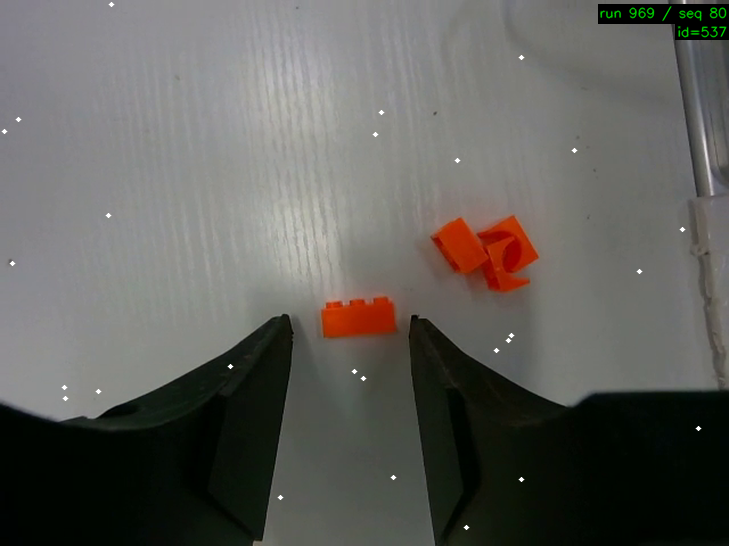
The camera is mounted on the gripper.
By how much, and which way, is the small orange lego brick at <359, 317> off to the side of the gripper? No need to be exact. Right: 4 millimetres
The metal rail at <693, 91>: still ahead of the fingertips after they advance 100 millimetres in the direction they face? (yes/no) No
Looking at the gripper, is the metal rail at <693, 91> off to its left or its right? Right
